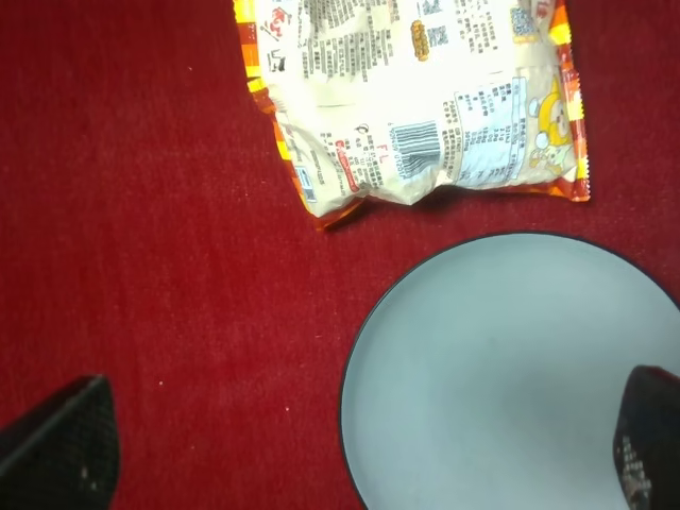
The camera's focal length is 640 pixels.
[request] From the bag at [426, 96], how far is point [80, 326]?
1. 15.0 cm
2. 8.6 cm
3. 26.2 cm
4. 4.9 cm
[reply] 3.
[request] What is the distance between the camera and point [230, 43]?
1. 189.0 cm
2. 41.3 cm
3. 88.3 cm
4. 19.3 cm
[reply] 2.
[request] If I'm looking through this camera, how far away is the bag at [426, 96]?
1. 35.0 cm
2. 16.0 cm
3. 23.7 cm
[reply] 1.
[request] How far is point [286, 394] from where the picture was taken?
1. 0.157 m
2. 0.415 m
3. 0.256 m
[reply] 2.
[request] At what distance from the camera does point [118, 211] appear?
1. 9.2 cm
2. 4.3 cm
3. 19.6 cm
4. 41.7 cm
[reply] 4.
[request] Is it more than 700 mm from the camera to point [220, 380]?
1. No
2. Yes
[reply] 1.
